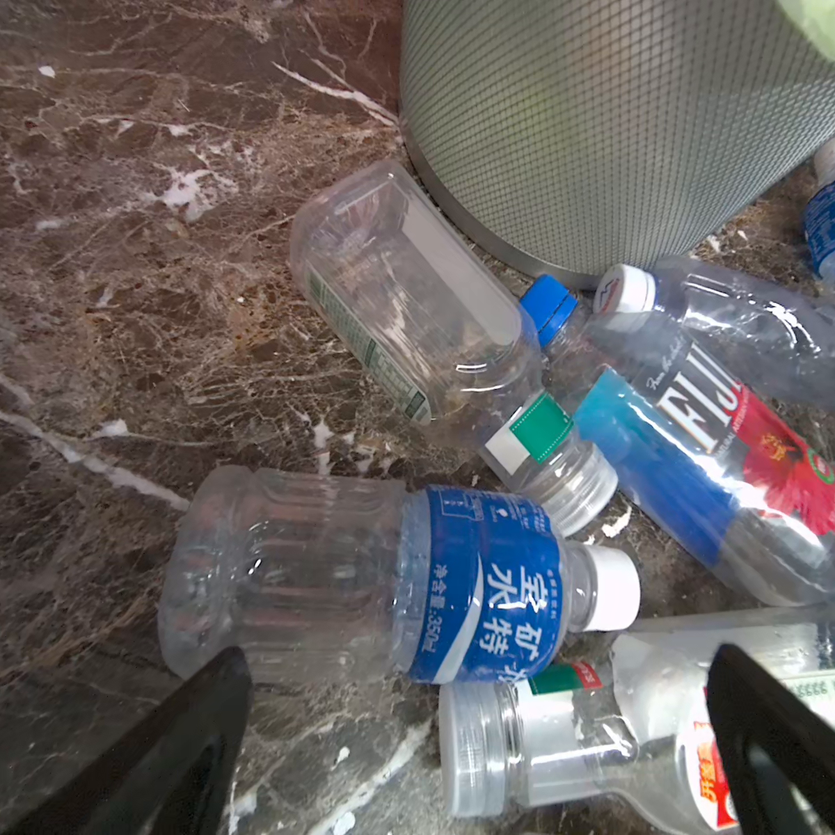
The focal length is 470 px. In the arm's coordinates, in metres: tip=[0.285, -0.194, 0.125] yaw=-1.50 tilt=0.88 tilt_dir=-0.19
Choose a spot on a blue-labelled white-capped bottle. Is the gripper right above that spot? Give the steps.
Blue-labelled white-capped bottle: pixel (362, 578)
Spot straight below the gripper: (415, 649)
Gap right in the image ~ -0.018 m
Gap up in the image ~ 0.019 m
Image right, in the arm's axes = (cos(yaw), sin(yaw)) = (cos(-1.50), sin(-1.50)) = (0.071, -0.997)
Image up, in the arm's axes = (-sin(yaw), cos(yaw)) = (0.997, 0.071)
Move = gap right * image right + gap up * image up = -0.018 * (0.071, -0.997) + 0.019 * (0.997, 0.071) = (0.018, 0.019) m
Goal = tip + move = (0.285, -0.194) + (0.018, 0.019) = (0.303, -0.175) m
Distance to move = sqrt(0.018**2 + 0.019**2) = 0.026 m
Lined up (within 0.02 m)? 0.026 >= 0.02, so no
